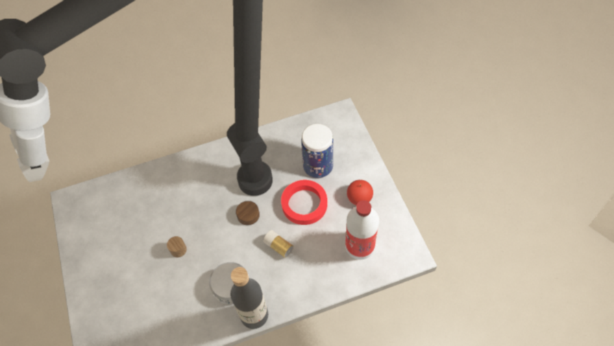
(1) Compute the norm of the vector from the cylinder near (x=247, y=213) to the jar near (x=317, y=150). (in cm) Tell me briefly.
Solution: 22 centimetres
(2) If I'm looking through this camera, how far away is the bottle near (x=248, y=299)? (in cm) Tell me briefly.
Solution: Estimated at 108 centimetres.
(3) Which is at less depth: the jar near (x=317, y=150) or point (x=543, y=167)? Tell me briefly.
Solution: The closer one is the jar near (x=317, y=150).
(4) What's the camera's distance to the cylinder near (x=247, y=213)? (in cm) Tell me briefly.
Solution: It's about 132 centimetres away.
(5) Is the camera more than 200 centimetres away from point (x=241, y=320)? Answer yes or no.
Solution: no
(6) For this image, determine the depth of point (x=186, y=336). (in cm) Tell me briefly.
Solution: 121 centimetres.
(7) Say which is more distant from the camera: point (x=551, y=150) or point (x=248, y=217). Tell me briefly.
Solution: Point (x=551, y=150), it's more distant.
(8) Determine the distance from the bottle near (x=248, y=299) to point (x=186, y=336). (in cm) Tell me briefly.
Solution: I'd say 22 centimetres.
